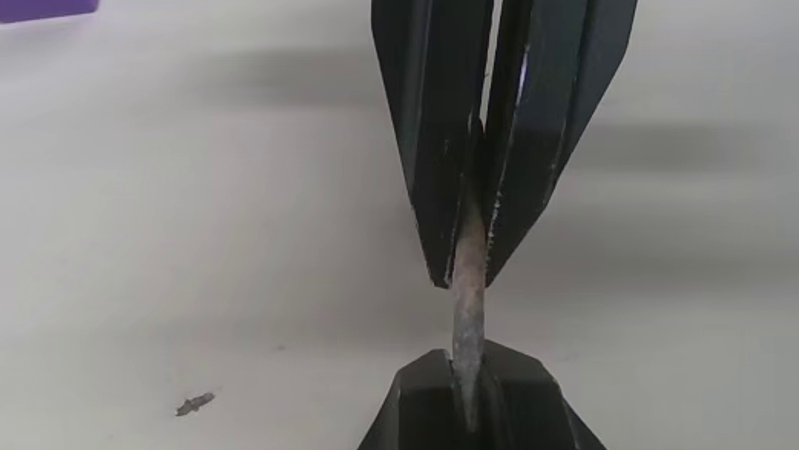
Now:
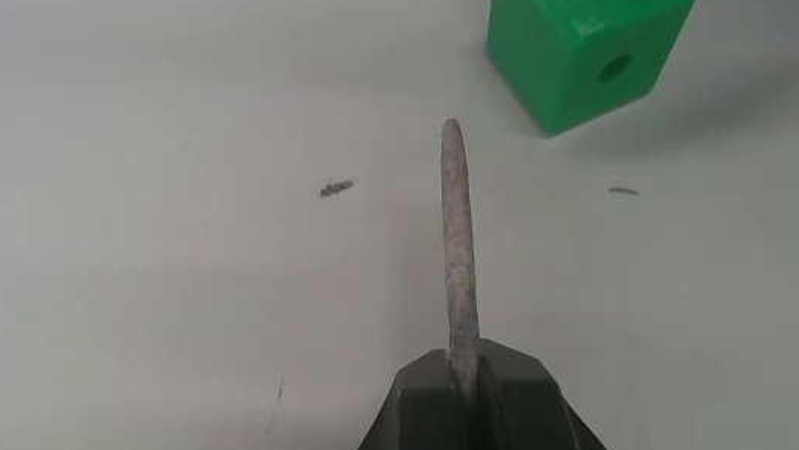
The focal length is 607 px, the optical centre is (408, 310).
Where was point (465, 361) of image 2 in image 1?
on the gripper
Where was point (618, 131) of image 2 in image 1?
hidden
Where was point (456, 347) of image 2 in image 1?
on the gripper
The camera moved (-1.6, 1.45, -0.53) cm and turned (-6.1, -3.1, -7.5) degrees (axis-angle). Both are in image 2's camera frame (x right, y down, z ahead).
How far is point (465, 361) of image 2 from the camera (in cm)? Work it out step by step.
Same point in image 1: it moves with the camera, so can't triangulate
Estimated depth ≈ 8.5 cm
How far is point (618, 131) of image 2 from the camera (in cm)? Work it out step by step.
Same point in image 1: hidden, so can't triangulate
Estimated depth ≈ 15.2 cm
